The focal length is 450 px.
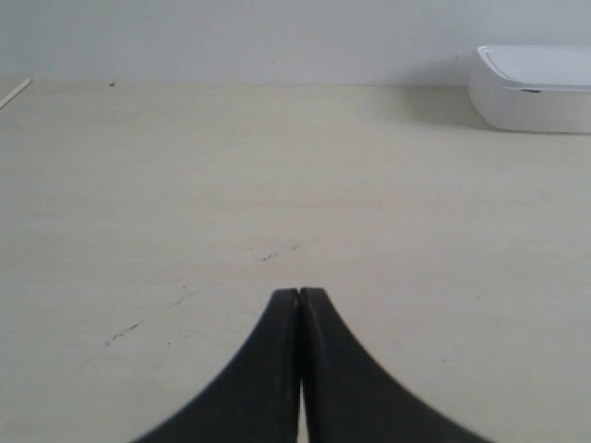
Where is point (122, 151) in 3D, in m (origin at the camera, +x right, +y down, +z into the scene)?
(-0.189, -0.054, 0.504)

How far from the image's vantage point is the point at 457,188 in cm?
45.4

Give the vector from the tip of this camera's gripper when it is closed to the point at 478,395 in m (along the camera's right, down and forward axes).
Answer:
(0.111, 0.087, 0.160)

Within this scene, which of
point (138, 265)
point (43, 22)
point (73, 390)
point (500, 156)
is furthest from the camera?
point (43, 22)

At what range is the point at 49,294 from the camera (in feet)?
1.117

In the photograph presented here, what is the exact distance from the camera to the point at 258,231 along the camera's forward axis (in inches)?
15.74

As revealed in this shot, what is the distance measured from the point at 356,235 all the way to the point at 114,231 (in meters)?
0.211

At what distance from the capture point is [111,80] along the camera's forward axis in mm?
659

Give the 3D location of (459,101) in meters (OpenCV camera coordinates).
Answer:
(0.223, -0.135, 0.615)

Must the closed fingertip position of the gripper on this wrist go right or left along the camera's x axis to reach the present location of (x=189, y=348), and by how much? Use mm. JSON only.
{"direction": "left", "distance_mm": 71}

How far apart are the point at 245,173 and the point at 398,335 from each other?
0.234m

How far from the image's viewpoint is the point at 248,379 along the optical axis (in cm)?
7.5

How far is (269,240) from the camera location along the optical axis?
39.0cm

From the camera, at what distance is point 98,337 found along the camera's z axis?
1.020 ft

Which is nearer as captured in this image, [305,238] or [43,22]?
[305,238]

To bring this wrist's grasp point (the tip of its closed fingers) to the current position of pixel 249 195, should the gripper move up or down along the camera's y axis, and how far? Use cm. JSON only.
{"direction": "up", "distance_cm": 3.8}

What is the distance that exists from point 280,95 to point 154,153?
0.673 feet

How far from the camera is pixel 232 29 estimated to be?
1.996 ft

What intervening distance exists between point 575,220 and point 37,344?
447 mm

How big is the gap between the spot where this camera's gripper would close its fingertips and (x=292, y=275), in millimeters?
239

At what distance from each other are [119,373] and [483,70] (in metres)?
0.508

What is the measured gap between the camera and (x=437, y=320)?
1.064ft

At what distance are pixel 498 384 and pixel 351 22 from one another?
0.470 m

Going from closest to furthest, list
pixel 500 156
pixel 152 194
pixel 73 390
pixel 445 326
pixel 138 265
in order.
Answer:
pixel 73 390
pixel 445 326
pixel 138 265
pixel 152 194
pixel 500 156

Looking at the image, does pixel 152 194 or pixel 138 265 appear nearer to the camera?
pixel 138 265

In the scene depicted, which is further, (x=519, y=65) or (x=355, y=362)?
(x=519, y=65)

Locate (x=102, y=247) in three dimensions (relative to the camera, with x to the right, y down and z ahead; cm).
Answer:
(-16.0, 3.9, 38.1)
